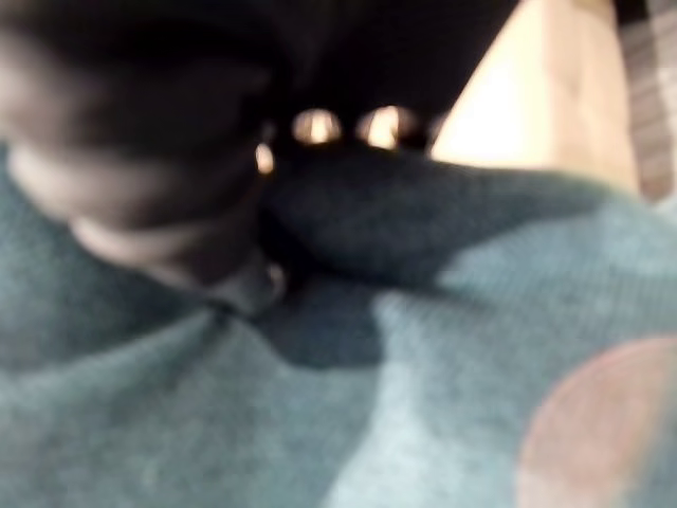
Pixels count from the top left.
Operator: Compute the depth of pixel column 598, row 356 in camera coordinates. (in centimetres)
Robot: Roughly 7.7 cm.
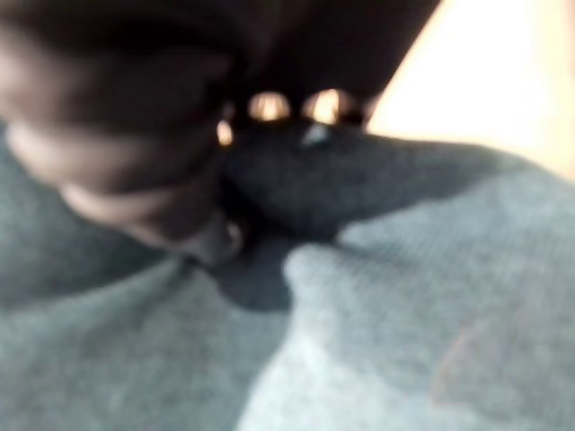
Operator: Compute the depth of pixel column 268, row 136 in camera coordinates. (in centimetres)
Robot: Roughly 10.1 cm.
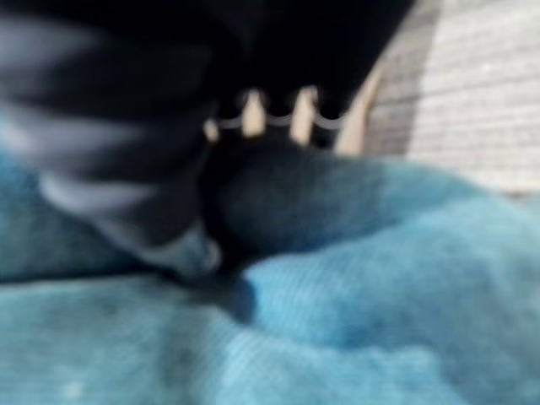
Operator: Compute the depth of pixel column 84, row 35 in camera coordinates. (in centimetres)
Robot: Roughly 3.8 cm.
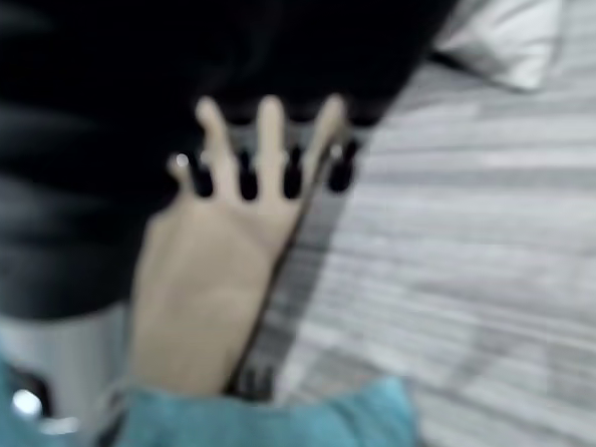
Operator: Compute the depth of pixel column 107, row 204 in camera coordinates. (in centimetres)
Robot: Roughly 6.9 cm.
